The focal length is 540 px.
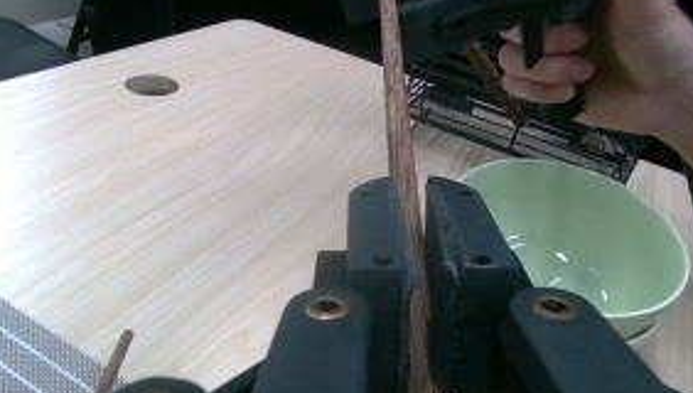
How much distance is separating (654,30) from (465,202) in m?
0.218

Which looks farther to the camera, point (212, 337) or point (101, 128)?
point (101, 128)

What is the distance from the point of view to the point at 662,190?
0.526 m

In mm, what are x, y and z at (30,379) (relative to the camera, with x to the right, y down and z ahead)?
(-145, 84, 249)

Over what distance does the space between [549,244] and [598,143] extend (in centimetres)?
19.8

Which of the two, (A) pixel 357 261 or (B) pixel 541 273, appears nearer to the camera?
(A) pixel 357 261

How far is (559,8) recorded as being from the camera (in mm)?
219

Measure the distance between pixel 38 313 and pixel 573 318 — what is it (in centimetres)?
28.7

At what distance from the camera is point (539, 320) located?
6.8 centimetres

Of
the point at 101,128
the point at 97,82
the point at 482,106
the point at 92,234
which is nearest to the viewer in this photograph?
the point at 92,234

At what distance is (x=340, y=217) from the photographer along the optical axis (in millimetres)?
393

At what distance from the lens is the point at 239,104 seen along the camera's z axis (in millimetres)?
517

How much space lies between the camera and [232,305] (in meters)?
0.307

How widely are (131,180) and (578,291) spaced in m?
0.309

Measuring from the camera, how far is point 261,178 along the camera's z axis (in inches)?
16.46

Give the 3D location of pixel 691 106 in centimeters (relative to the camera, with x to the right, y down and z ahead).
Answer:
(18.5, -4.8, 27.8)

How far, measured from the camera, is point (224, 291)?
315 millimetres

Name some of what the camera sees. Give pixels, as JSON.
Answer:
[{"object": "stick", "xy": [394, 79]}]
